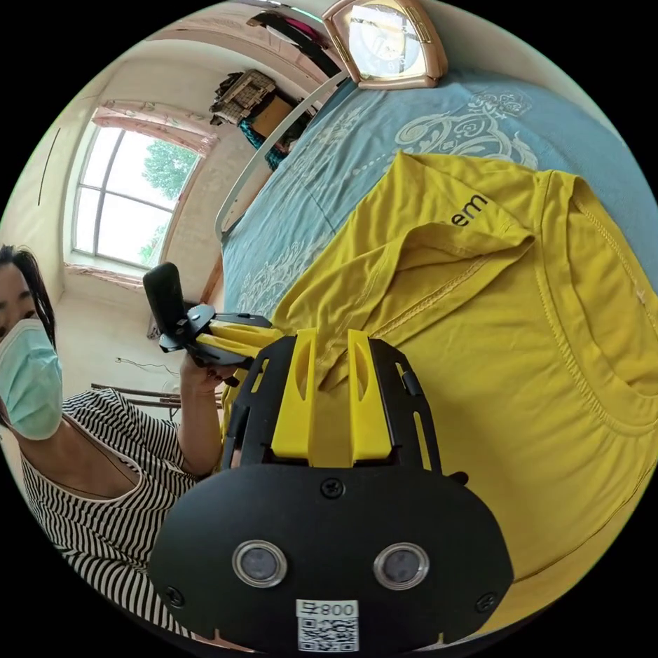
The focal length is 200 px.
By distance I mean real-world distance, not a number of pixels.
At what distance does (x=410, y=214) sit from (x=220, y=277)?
3813 mm

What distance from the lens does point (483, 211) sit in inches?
5.37

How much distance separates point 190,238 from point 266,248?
3316 mm

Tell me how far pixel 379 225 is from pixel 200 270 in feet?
13.00

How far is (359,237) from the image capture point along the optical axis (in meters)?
0.23

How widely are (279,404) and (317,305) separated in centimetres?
20.0

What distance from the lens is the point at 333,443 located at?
219 millimetres

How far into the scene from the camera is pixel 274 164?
2003 millimetres

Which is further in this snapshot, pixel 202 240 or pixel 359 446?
pixel 202 240

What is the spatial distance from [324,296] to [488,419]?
222 mm

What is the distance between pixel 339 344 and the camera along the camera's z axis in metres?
0.24

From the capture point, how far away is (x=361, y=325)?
0.728 ft

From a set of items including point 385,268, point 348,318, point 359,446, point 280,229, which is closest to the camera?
point 359,446

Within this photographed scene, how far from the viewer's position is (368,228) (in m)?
0.23

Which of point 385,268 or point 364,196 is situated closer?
point 385,268

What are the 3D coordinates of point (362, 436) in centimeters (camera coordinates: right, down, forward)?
(1.2, 3.8, 6.2)

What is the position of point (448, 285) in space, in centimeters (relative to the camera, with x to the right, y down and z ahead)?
(11.1, -4.1, 16.1)

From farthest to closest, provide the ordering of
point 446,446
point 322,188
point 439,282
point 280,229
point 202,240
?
point 202,240 > point 280,229 > point 322,188 > point 439,282 > point 446,446

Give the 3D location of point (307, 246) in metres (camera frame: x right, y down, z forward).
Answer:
(-0.040, -0.152, 0.343)

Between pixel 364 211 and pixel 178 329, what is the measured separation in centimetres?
28.2

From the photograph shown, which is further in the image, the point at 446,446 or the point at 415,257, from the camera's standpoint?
the point at 415,257

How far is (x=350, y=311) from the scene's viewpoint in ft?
0.77

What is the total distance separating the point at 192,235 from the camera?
2.60 m
